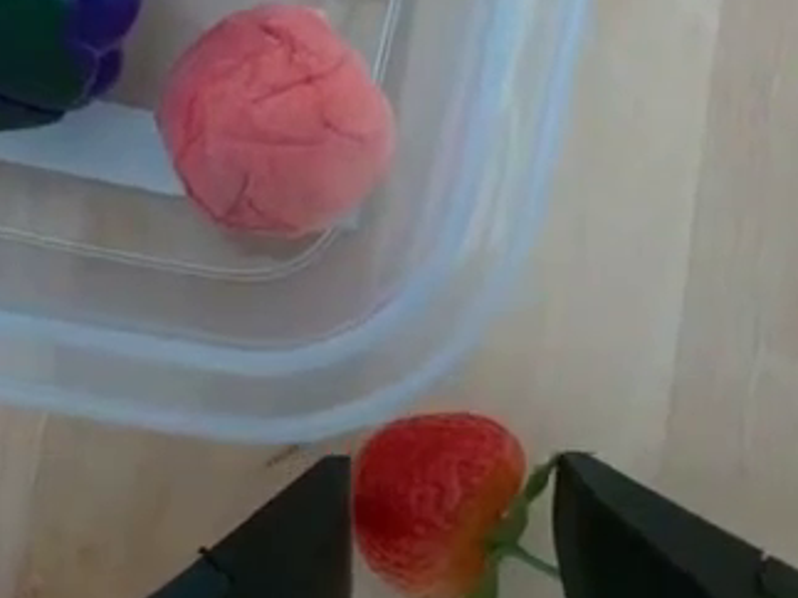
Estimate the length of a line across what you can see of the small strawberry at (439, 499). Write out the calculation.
True size ≈ 2.8 cm
Edges: (367, 445), (519, 559)
Size in pixels = sqrt((519 - 367)^2 + (559 - 445)^2) = 190 px
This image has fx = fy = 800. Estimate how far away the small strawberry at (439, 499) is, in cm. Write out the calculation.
Distance from the camera = focal length * true size / size in pixels = 800 * 2.8 / 190 = 11.8 cm
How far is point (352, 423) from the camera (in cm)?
12.3
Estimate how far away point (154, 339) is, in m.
0.124
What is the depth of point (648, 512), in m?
0.085
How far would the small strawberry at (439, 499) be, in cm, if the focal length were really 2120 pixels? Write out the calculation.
Distance from the camera = focal length * true size / size in pixels = 2120 * 2.8 / 190 = 31.2 cm
